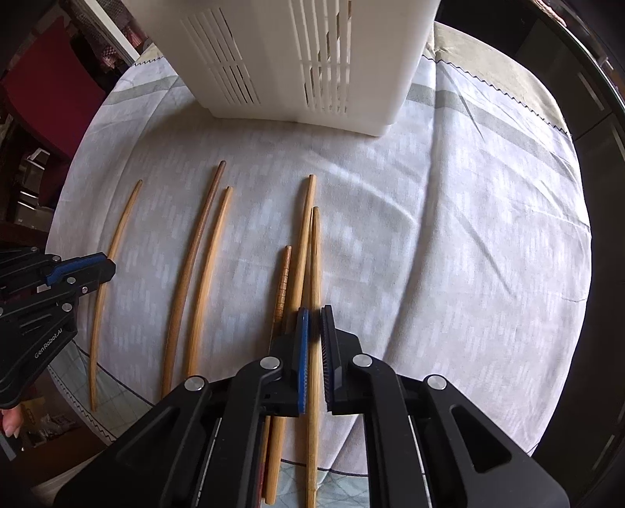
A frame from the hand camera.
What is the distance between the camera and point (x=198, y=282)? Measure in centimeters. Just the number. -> 13.7
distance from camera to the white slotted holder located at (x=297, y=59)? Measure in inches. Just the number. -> 3.2
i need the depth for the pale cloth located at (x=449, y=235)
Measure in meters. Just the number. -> 0.126
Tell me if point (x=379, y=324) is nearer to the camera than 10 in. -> yep
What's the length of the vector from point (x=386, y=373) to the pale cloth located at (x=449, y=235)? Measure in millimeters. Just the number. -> 98
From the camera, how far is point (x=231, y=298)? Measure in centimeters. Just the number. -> 13.4
